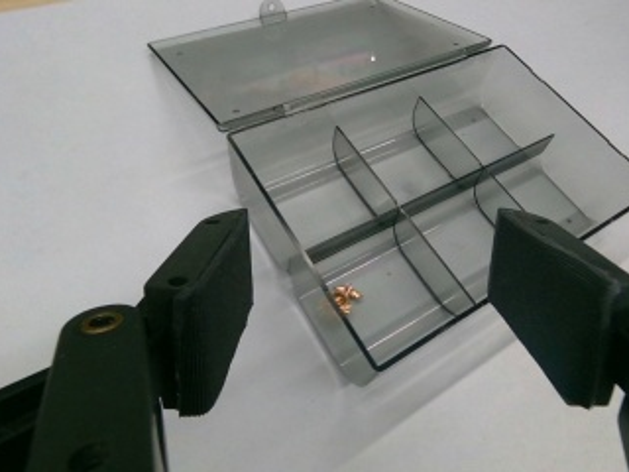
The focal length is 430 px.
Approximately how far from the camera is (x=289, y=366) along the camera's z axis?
0.19 m

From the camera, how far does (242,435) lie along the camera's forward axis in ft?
0.57

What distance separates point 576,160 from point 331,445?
205 millimetres

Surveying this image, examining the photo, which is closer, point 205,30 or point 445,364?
point 445,364

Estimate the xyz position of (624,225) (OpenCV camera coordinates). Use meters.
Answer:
(0.189, -0.007, 0.246)

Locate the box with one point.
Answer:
(517, 156)

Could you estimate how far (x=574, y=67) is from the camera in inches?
12.58

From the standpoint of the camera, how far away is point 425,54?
24.3 centimetres

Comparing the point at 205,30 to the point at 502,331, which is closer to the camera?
the point at 502,331

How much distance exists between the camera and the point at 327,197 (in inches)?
9.25

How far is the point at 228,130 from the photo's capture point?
0.20m

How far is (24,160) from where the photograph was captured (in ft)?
0.76

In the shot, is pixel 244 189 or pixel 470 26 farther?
pixel 470 26

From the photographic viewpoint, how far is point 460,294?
190mm

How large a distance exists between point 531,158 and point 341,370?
173mm

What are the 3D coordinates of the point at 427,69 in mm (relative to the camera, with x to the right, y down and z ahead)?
(64, -93, 236)

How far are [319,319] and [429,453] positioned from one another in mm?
73

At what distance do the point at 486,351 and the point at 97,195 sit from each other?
20.9 cm
